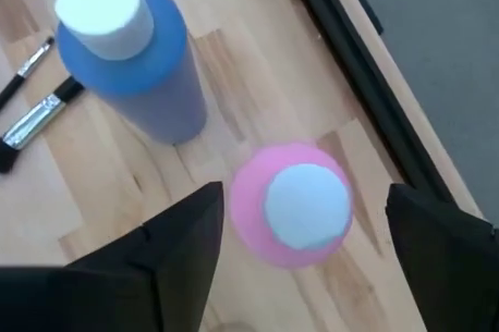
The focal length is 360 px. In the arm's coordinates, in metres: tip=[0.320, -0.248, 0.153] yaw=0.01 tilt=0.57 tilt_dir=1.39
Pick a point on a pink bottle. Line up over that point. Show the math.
Pink bottle: pixel (289, 205)
Going straight down, the gripper lands at: (305, 198)
Gap right in the image ≈ -0.005 m
Gap up in the image ≈ -0.003 m
Image right, in the arm's axes = (cos(yaw), sin(yaw)) = (cos(0.01), sin(0.01)) = (1.000, 0.010)
Image up, in the arm's axes = (-sin(yaw), cos(yaw)) = (-0.010, 1.000)
Move = gap right * image right + gap up * image up = -0.005 * (1.000, 0.010) + (-0.003) * (-0.010, 1.000) = (-0.005, -0.003) m
Target = tip + move = (0.320, -0.248) + (-0.005, -0.003) = (0.315, -0.251) m
Distance to move = sqrt((-0.005)^2 + (-0.003)^2) = 0.006 m
Lined up to begin with (within 0.02 m)? 0.006 < 0.02, so yes
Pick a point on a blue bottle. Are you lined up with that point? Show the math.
Blue bottle: pixel (136, 49)
Going straight down, the gripper lands at: (305, 198)
Gap right in the image ≈ -0.059 m
Gap up in the image ≈ 0.054 m
Image right, in the arm's axes = (cos(yaw), sin(yaw)) = (cos(0.01), sin(0.01)) = (1.000, 0.010)
Image up, in the arm's axes = (-sin(yaw), cos(yaw)) = (-0.010, 1.000)
Move = gap right * image right + gap up * image up = -0.059 * (1.000, 0.010) + 0.054 * (-0.010, 1.000) = (-0.060, 0.053) m
Target = tip + move = (0.320, -0.248) + (-0.060, 0.053) = (0.260, -0.195) m
Distance to move = sqrt((-0.060)^2 + 0.053^2) = 0.080 m
Lined up (within 0.02 m)? 0.080 >= 0.02, so no
